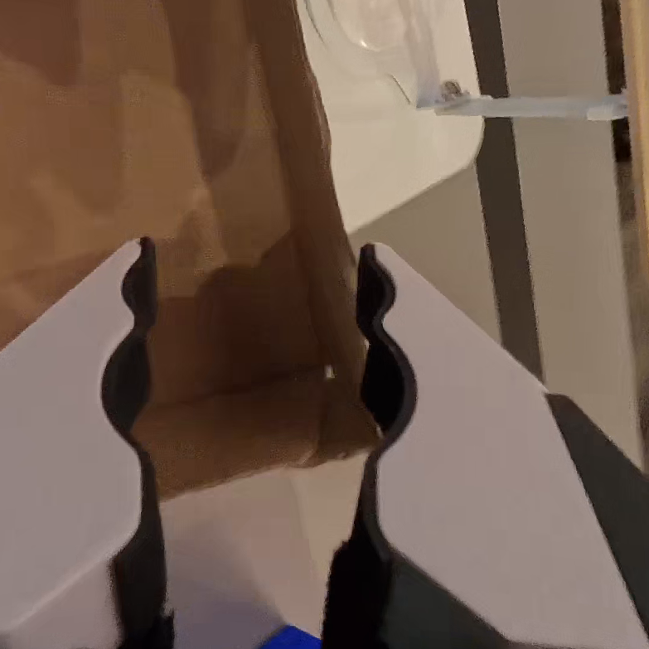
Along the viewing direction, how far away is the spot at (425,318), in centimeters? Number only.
11.0

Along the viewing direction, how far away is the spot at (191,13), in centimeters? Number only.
17.4

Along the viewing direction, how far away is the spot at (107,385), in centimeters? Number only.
9.1

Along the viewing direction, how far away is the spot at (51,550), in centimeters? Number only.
6.8

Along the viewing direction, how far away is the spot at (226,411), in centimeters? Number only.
20.0

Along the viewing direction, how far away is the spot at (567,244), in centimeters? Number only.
53.3

